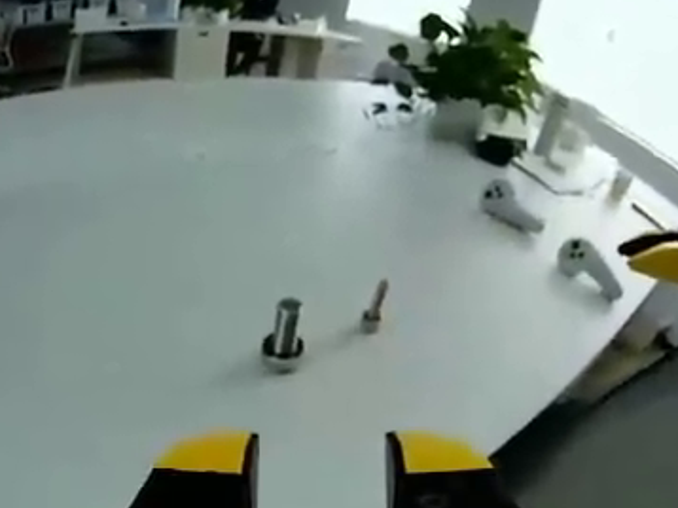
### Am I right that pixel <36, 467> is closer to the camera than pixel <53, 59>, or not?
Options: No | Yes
Yes

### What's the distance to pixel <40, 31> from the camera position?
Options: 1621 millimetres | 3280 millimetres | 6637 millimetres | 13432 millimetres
3280 millimetres

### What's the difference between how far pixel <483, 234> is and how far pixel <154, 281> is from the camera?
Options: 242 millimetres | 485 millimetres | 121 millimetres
242 millimetres

